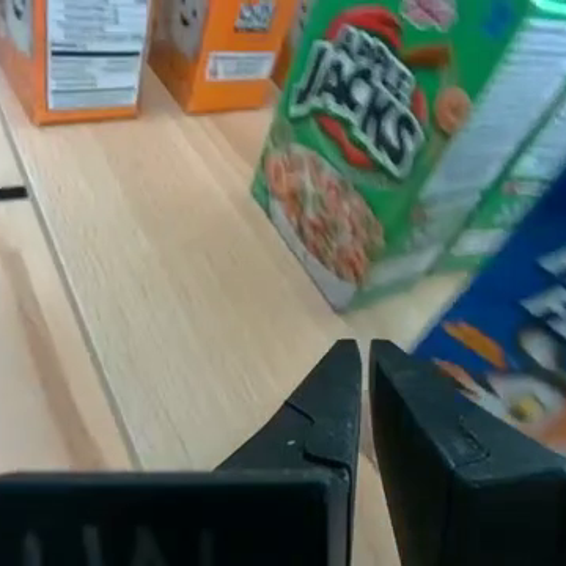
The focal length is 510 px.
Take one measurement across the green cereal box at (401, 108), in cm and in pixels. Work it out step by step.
True span ≈ 7.9 cm
Opposite edges: (303, 35), (494, 177)
Span in pixels = √((494 − 303)² + (177 − 35)²) = 238 px
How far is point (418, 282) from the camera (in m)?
0.222
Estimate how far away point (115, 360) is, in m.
0.151
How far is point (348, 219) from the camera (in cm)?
17.6
